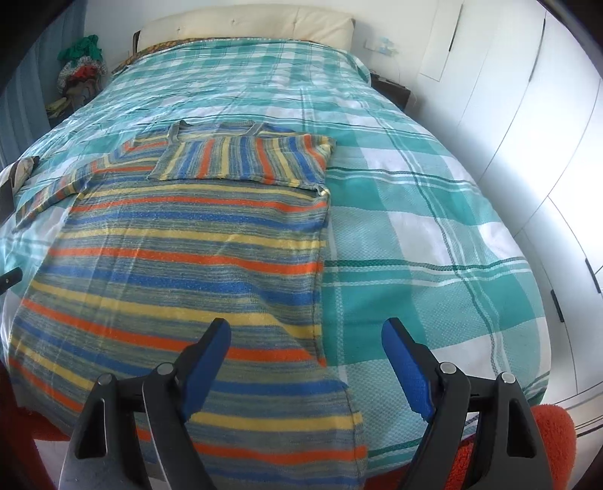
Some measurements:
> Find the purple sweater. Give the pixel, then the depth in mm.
This photo doesn't show any purple sweater.
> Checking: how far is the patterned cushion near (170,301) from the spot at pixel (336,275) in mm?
I'd need a view that shows the patterned cushion, and this one doesn't.
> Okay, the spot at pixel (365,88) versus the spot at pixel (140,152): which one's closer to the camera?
The nearer one is the spot at pixel (140,152).
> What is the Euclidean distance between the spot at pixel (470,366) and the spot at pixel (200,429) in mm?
Looks like 222 mm.
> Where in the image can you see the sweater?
(181,256)
